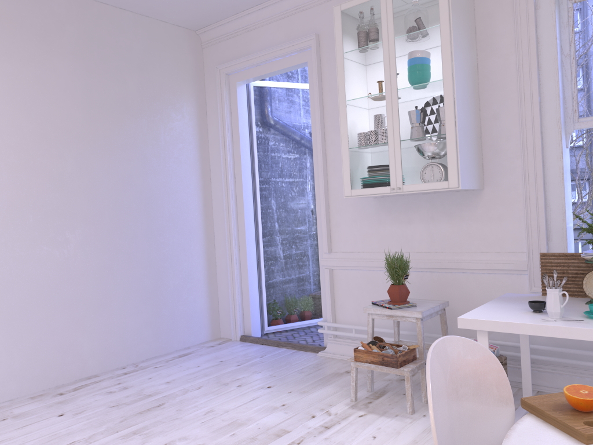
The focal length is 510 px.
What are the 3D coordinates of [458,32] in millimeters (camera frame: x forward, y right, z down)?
(3059, 964, -1133)

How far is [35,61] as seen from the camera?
3.69 meters

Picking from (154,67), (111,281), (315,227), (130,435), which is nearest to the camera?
(130,435)

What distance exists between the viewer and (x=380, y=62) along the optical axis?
3.28 m

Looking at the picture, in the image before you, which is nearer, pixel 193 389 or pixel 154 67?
pixel 193 389

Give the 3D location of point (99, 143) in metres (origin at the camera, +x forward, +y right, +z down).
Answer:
(4.06, -1.55, -0.62)

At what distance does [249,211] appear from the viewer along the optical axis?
15.7ft

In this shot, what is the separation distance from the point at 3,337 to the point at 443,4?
3.53m

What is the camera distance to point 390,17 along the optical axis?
3225 millimetres

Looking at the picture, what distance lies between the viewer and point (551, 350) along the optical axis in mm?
3034

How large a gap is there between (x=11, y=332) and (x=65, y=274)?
0.53m

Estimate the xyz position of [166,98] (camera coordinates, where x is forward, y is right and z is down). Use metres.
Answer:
(4.57, -1.16, -1.11)

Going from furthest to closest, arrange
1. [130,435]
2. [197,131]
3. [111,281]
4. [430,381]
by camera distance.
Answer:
[197,131] → [111,281] → [130,435] → [430,381]

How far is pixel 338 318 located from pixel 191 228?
1621 millimetres

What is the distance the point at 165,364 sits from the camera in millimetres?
4148

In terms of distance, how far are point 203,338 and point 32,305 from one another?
1.62 metres

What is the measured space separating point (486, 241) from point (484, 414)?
223 centimetres

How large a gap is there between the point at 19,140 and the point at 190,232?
1630 millimetres

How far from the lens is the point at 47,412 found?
3.22m

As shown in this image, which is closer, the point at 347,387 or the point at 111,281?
the point at 347,387

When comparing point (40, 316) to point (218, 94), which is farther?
point (218, 94)

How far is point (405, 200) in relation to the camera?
3.66 m

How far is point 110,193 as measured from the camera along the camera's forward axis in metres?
4.11
